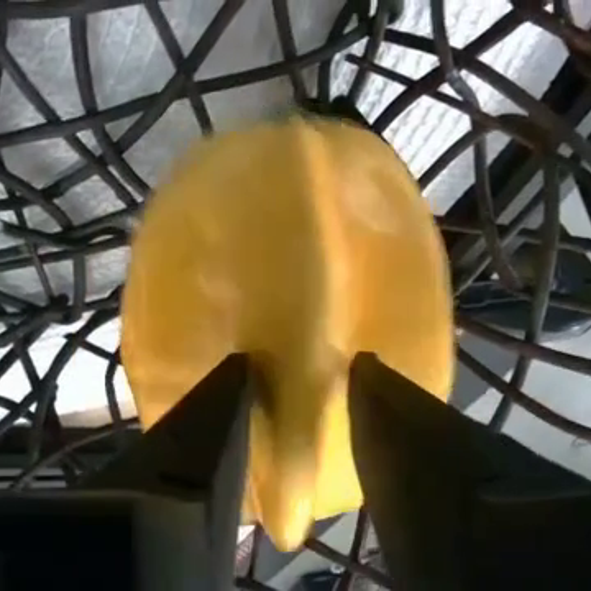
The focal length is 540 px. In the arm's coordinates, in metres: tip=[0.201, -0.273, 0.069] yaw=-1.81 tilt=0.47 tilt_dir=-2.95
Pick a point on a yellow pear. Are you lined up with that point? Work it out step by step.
Yellow pear: at (289, 268)
Spot straight below the gripper: (313, 388)
Gap right in the picture ≈ -0.003 m
Gap up in the picture ≈ 0.025 m
Picture right, in the arm's axes = (cos(yaw), sin(yaw)) = (cos(-1.81), sin(-1.81)) = (-0.237, -0.972)
Picture up, in the arm's axes = (-sin(yaw), cos(yaw)) = (0.972, -0.237)
Move = gap right × picture right + gap up × picture up = -0.003 × (-0.237, -0.972) + 0.025 × (0.972, -0.237) = (0.025, -0.003) m
New position = tip + move = (0.201, -0.273) + (0.025, -0.003) = (0.226, -0.276) m
Length of the move = √(0.025² + (-0.003)²) = 0.025 m
Lined up (within 0.02 m)? 0.025 ≥ 0.02, so no
